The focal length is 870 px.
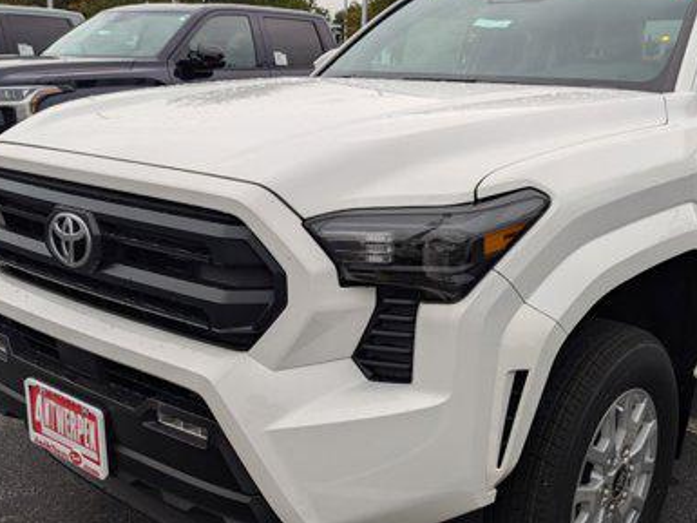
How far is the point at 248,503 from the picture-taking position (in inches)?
70.0

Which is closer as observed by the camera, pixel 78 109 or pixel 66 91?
pixel 78 109

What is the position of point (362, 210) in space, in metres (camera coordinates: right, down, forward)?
(0.03, -0.10, 1.75)

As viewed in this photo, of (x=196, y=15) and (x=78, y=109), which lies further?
(x=196, y=15)

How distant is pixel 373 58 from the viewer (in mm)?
3573

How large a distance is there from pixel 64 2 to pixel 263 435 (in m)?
48.9

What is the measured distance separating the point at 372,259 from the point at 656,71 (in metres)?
1.51

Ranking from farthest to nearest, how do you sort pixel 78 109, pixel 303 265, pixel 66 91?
pixel 66 91 → pixel 78 109 → pixel 303 265

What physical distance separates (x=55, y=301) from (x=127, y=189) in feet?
1.44

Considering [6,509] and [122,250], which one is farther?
[6,509]

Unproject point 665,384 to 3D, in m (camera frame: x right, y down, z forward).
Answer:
(0.84, 0.33, 2.25)

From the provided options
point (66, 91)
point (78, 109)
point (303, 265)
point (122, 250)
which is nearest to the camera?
point (303, 265)

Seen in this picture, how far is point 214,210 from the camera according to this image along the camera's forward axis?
1.82m

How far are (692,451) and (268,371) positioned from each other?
2.20 metres

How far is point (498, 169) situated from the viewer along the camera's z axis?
1870 mm

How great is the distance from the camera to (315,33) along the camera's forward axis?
28.3 feet

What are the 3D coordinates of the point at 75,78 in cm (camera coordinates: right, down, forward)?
(-209, -141, 696)

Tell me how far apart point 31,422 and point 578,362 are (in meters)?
1.37

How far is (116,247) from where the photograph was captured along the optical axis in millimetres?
2060

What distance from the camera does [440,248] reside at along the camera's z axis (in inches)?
66.7

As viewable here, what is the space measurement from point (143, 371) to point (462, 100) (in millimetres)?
1180

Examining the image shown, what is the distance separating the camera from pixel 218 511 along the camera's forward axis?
6.09 feet

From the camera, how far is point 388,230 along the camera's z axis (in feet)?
5.62
